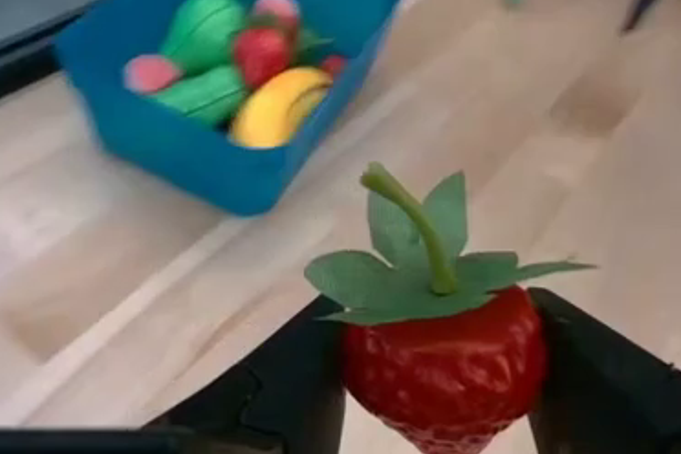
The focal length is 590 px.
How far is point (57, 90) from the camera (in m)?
0.343
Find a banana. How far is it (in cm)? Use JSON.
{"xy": [275, 110], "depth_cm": 33.0}
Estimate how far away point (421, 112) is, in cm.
40.6
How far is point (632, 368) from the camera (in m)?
0.073
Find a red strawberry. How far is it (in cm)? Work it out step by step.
Location: (262, 50)
Edge pixels: (238, 67), (285, 36)
Size in pixels = √((285 − 238)² + (67 − 36)²) = 56 px
Physical size ≈ 3.3 cm
Depth = focal length × physical size ÷ size in pixels = 590 × 3.3 ÷ 56 = 34.8 cm
